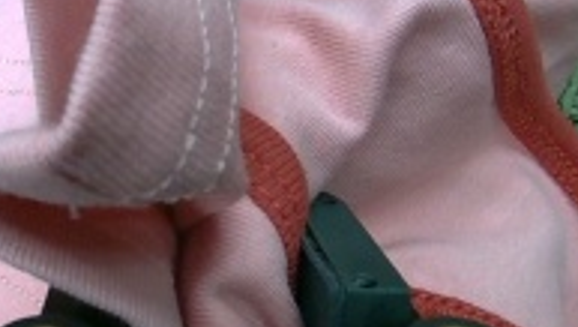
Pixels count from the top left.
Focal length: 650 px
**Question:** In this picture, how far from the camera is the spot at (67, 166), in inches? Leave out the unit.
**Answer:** 2.5

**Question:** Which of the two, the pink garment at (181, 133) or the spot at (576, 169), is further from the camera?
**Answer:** spot at (576, 169)

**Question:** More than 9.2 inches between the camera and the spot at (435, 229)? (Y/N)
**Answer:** N

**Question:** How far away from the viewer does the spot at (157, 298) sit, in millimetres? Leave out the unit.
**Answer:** 73

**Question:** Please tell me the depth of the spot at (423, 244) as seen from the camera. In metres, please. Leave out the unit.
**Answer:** 0.112

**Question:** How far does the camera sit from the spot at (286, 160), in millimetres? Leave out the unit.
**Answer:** 89

